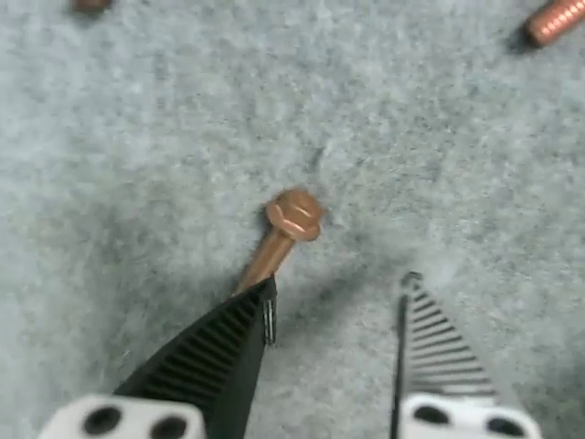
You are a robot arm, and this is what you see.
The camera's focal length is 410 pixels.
**How far away from the viewer does the bolt located at (285, 228) sit in centimetres?**
14.1

**How far away from the viewer does point (80, 105) sit in centimetres?**
15.0

**How far away from the viewer does the carpet located at (137, 137) sit in centimetres?**
15.0

**How far away from the viewer does point (210, 114) sit in centimetres?**
14.2

**How far away from the viewer does point (571, 247) sit in centimetres?**
13.6

**How far away from the viewer does point (58, 130) sit in centimetres?**
15.5

**Range to point (379, 227) in centimetres?**
14.6

**Depth to point (215, 404), please. (Unit: centimetres)**
8.0

